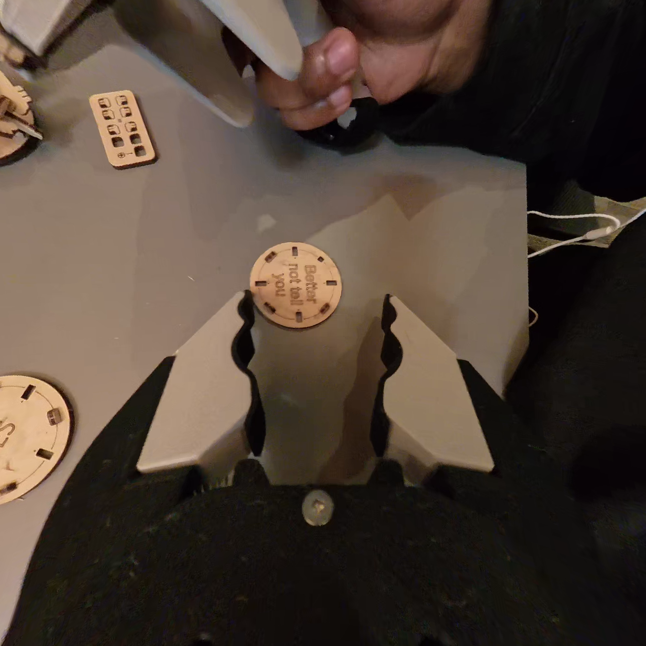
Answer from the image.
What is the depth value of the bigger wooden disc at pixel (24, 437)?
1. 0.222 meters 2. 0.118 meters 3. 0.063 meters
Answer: 2
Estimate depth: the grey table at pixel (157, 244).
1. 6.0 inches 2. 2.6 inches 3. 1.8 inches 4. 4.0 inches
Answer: 1
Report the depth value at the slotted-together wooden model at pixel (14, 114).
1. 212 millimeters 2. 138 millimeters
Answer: 2
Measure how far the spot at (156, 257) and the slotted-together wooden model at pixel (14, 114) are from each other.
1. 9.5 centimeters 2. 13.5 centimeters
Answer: 1
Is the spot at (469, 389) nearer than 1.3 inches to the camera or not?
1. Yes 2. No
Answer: 2
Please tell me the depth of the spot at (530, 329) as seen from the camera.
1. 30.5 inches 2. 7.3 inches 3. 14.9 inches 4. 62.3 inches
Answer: 2
